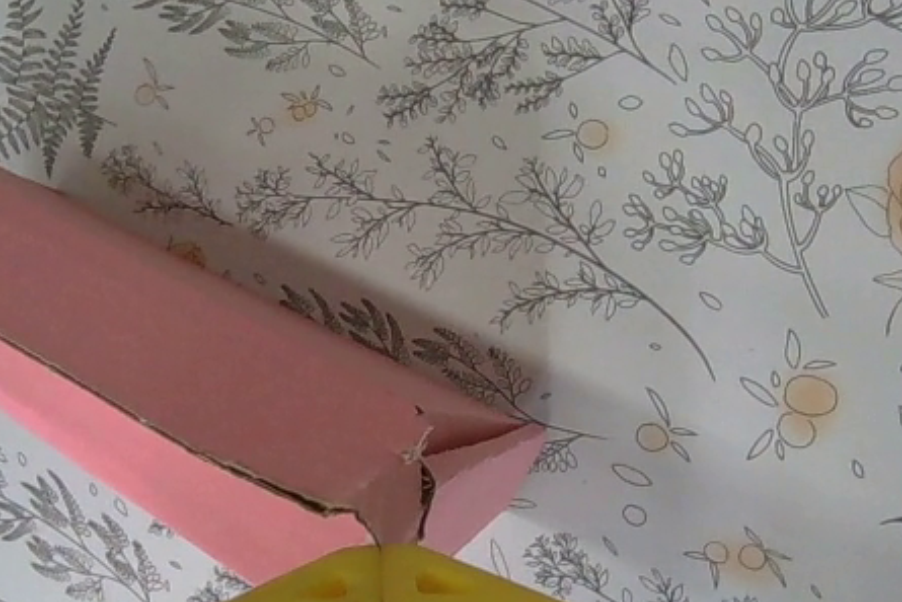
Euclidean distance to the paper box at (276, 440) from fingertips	24 mm
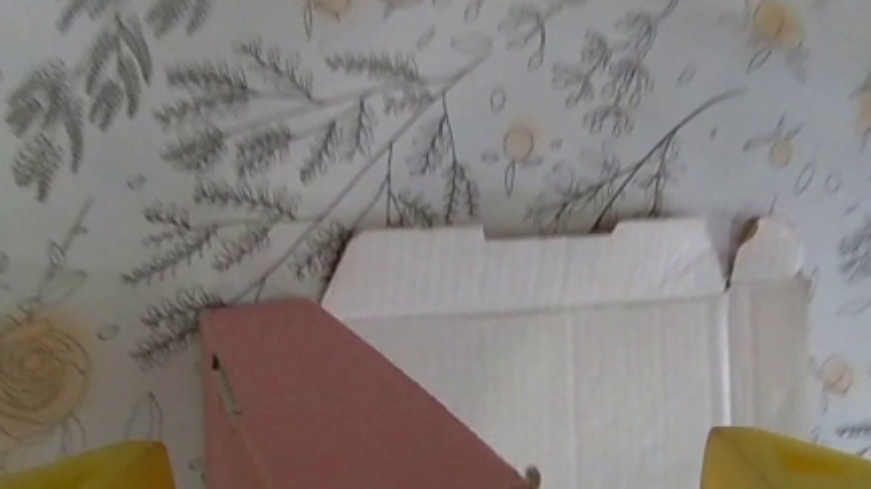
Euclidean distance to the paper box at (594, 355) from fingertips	144 mm
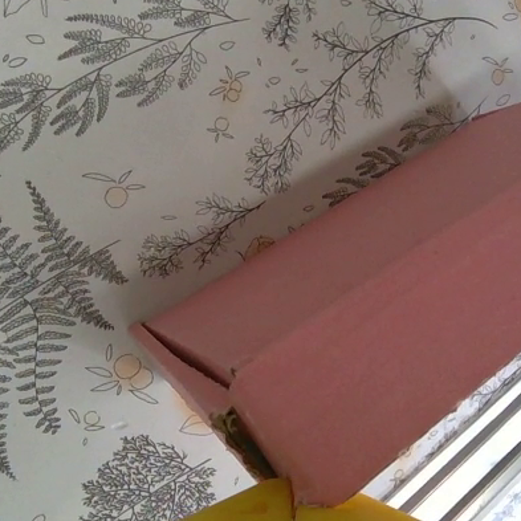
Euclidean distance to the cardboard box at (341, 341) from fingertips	31 mm
